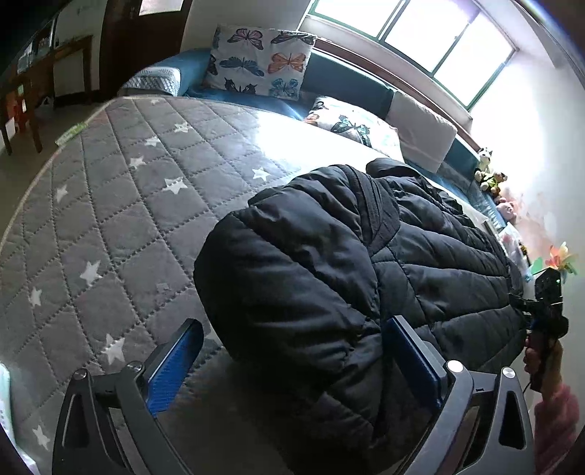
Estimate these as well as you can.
> Out of the spot at (286, 129) and the spot at (454, 134), which is closer in? Answer in a sentence.
From the camera's viewpoint, the closer of the spot at (286, 129) and the spot at (454, 134) is the spot at (286, 129).
> How far into the scene is the spot at (324, 91), counting from the camera (m)? Tell me briefly.
The spot at (324, 91) sits 1.111 m from the camera.
> If I drew a straight line from the spot at (173, 415) to the spot at (280, 161), how long would it be (m)? Answer in a sentence.
Between the spot at (173, 415) and the spot at (280, 161), the distance is 0.320 m.
> What's the z-distance of the spot at (280, 161) from the camera (m)? Answer in a sentence.
In camera coordinates, the spot at (280, 161) has a depth of 0.303 m.
> So how far away from us is the spot at (109, 175) in this picture (m)? Answer in a sentence.
Measured from the camera, the spot at (109, 175) is 0.196 m away.
